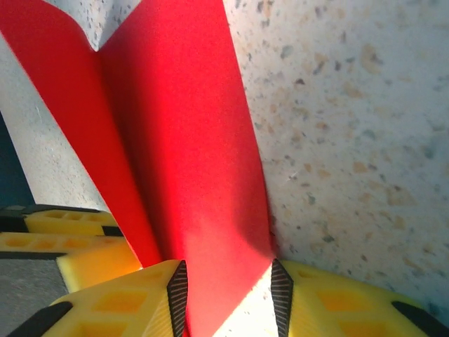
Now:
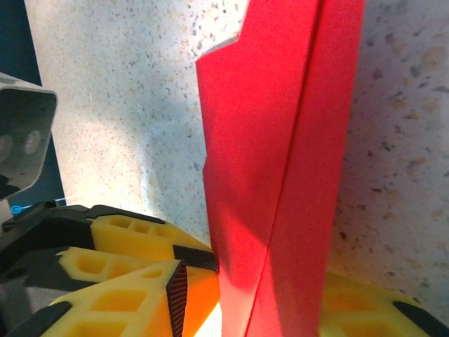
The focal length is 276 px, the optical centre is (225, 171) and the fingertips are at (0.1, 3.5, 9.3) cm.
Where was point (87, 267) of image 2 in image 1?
[16, 243]
